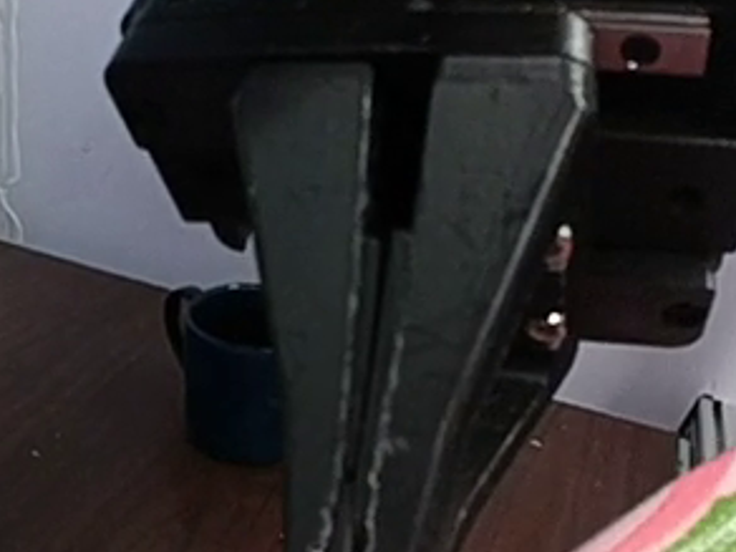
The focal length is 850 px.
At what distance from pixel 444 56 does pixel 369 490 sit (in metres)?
0.054

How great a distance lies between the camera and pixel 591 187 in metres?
0.129

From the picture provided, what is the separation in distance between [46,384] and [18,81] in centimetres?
36.6

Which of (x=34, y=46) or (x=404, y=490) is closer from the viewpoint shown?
(x=404, y=490)

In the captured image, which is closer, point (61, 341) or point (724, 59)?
point (724, 59)

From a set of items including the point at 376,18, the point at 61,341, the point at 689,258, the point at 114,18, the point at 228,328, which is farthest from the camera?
the point at 114,18

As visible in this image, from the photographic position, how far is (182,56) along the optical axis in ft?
0.378

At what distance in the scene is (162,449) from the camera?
514mm

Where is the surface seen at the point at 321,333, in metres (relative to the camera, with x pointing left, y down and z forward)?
(0.005, 0.007, 0.099)

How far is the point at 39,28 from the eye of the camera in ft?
2.460

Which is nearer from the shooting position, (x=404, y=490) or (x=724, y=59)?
(x=404, y=490)

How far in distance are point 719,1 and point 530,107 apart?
3.7 centimetres

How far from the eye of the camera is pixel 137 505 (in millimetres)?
460

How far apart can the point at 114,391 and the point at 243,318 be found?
4.29 inches

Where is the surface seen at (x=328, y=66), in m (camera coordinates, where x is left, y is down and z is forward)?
(0.005, -0.027, 0.109)

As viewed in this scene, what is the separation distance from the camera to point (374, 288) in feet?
0.337

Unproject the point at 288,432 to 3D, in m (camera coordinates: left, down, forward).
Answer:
(0.009, 0.018, 0.098)

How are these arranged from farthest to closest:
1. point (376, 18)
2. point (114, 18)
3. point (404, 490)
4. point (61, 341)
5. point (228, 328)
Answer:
point (114, 18)
point (61, 341)
point (228, 328)
point (376, 18)
point (404, 490)

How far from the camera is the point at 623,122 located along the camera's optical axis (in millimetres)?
123

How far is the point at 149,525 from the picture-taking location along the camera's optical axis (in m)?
0.446

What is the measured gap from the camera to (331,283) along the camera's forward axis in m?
0.100

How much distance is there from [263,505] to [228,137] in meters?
0.387

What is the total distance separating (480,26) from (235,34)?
1.34 inches
